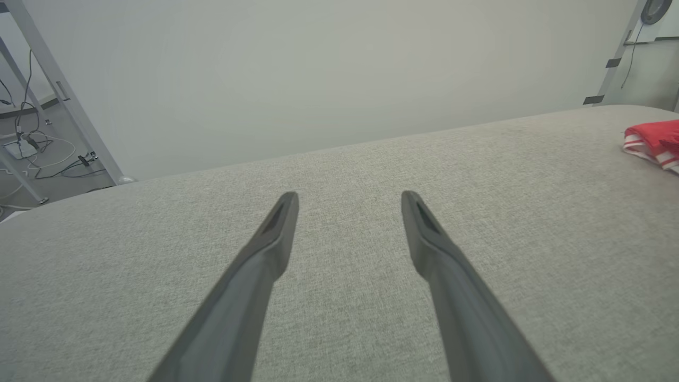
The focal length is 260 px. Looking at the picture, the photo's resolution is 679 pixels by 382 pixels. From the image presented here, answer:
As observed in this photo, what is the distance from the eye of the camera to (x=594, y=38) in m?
0.556

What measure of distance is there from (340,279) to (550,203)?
19.4cm

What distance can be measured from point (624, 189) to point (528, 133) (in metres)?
0.139

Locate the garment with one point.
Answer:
(654,140)

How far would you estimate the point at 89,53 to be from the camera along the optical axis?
1.396 ft

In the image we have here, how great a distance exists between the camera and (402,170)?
28.2 centimetres

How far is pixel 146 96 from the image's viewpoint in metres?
0.482

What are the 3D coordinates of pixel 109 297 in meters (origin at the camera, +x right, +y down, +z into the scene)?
(-0.166, 0.084, 0.177)

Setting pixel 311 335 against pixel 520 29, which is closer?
pixel 311 335

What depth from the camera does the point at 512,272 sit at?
169 mm

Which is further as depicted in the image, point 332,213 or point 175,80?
point 175,80

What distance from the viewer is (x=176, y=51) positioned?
447 mm

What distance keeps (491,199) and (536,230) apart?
4.3 cm

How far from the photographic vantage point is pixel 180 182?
30.8 cm

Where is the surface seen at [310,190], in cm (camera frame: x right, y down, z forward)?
(-3.0, 0.9, 26.3)

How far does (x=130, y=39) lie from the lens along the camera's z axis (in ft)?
1.393

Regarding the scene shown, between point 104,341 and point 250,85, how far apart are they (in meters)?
0.454

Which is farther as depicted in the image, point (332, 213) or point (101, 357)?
point (332, 213)
